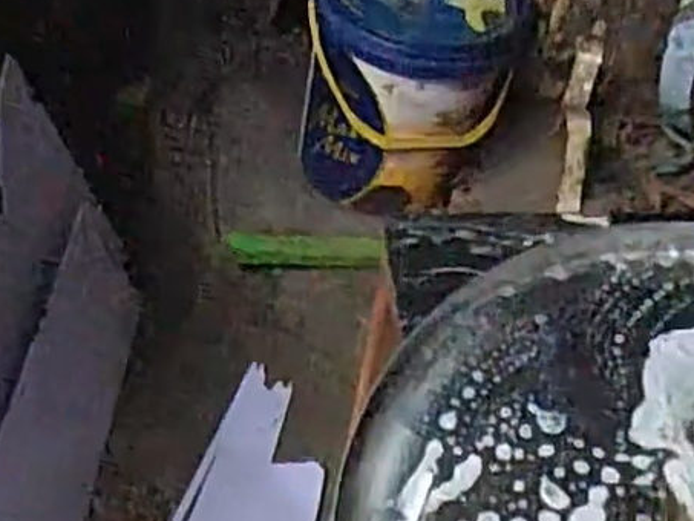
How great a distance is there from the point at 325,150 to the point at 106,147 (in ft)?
0.86

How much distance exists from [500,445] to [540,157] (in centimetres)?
81.8

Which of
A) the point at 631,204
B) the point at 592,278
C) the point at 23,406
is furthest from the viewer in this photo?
the point at 631,204

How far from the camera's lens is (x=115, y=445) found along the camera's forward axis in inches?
44.43

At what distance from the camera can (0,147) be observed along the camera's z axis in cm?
95.5

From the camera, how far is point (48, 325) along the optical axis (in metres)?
1.00

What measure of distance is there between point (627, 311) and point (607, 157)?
723 mm

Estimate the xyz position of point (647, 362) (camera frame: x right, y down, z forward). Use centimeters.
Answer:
(14.7, 5.0, 49.1)

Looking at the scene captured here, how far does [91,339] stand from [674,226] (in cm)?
70.8

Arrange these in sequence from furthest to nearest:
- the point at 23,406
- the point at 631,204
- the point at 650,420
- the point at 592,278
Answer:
1. the point at 631,204
2. the point at 23,406
3. the point at 592,278
4. the point at 650,420

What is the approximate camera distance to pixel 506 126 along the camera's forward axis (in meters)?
1.22

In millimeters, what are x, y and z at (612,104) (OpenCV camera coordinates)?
(314, -184, 1190)

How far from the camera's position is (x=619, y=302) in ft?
1.68

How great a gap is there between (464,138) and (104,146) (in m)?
0.42

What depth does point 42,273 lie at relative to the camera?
3.269ft

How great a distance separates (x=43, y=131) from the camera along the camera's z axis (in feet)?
3.39

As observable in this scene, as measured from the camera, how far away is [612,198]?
119.3 centimetres

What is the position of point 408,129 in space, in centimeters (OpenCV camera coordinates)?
(6.4, -13.7, 104.3)

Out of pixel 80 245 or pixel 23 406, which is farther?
pixel 80 245

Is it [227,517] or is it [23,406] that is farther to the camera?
[227,517]

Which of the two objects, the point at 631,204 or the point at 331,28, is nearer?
the point at 331,28

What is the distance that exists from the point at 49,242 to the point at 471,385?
0.66 metres

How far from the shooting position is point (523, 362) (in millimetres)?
481
